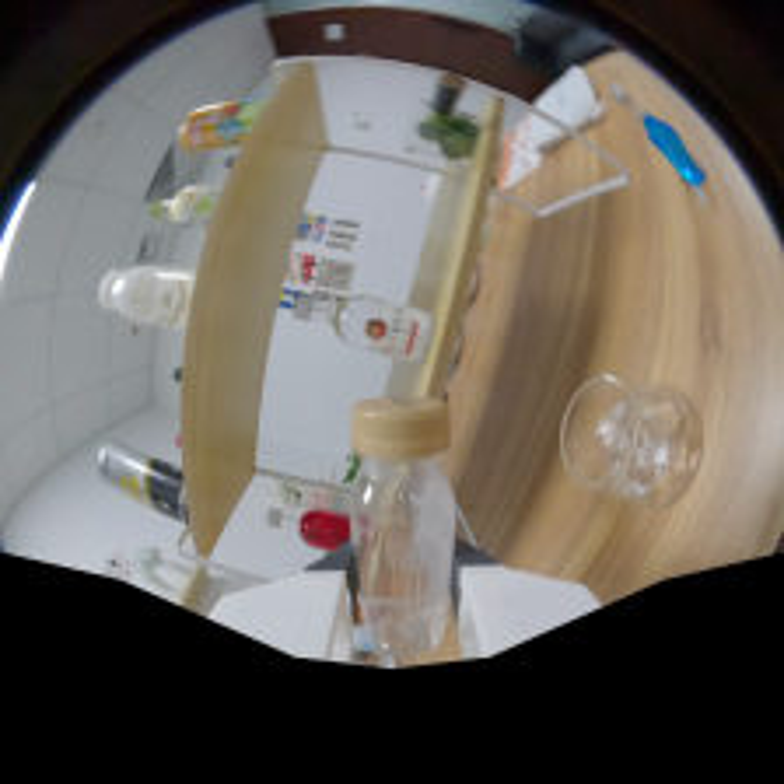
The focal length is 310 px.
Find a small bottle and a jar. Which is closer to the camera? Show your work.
Small bottle: pixel (362, 323), depth ≈ 20.0 cm
Jar: pixel (404, 509), depth ≈ 8.9 cm
Compare the depths: 8.9 < 20.0
Closer to the camera: jar
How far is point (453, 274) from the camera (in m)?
0.189
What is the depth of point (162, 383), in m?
1.956
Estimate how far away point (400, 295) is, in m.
1.958
